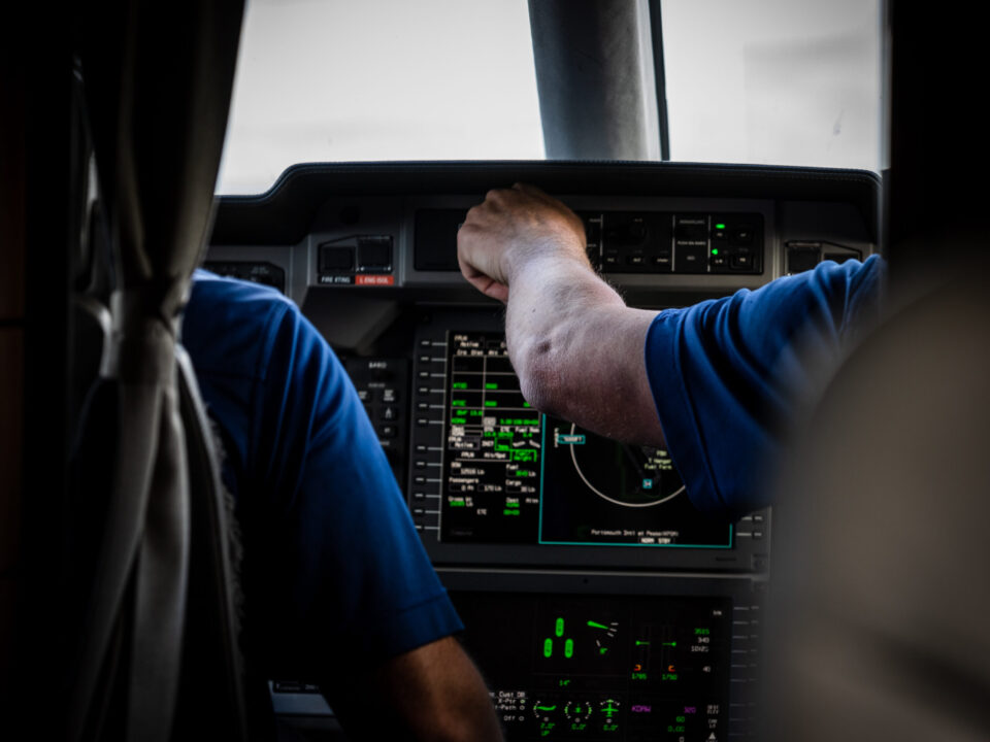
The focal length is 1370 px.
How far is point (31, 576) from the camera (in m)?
0.825
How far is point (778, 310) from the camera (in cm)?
106.8
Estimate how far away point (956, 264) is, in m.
0.616
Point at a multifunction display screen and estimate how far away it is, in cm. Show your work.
Pixel: (549, 470)
Opposite edges: (443, 410), (730, 546)
Span in pixels = sqrt((730 - 443)^2 + (546 - 410)^2) = 318 px
True span ≈ 34.4 cm
Depth = focal length * true span / span in pixels = 1370 * 34.4 / 318 = 148.2 cm
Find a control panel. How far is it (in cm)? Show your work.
Pixel: (627, 240)
Opposite edges: (417, 237), (763, 243)
Span in pixels = sqrt((763 - 417)^2 + (243 - 237)^2) = 346 px
True span ≈ 36.0 cm
Depth = focal length * true span / span in pixels = 1370 * 36.0 / 346 = 142.5 cm
